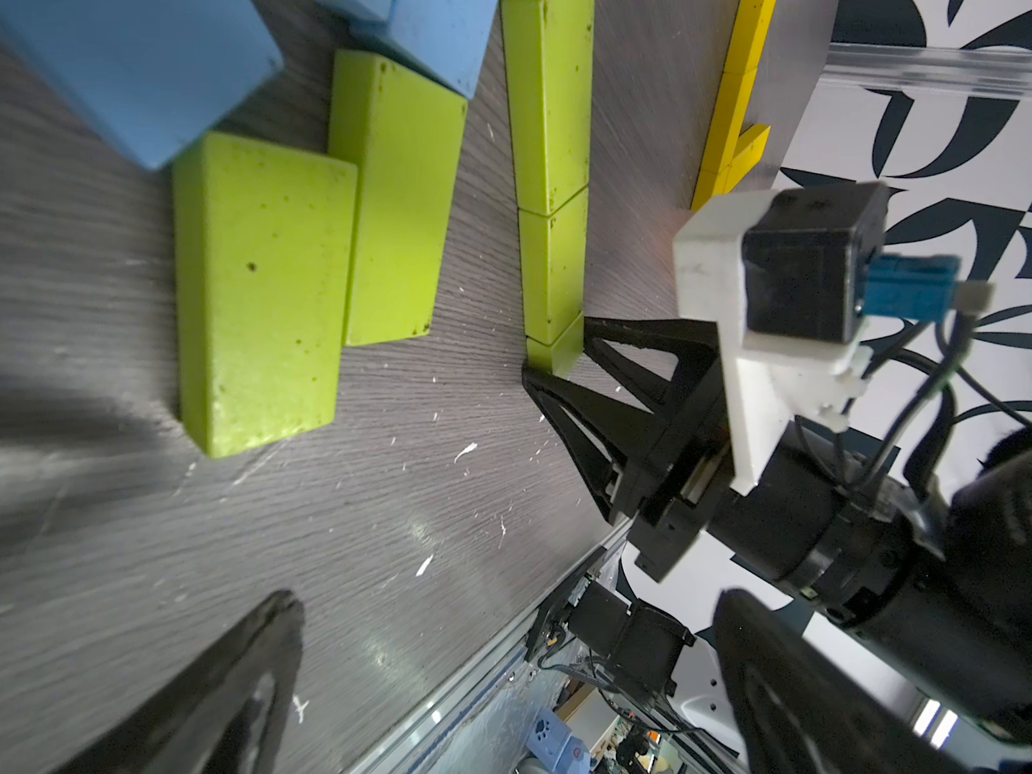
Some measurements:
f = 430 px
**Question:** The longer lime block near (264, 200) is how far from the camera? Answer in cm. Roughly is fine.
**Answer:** 8

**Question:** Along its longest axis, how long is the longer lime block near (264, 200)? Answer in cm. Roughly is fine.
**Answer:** 6

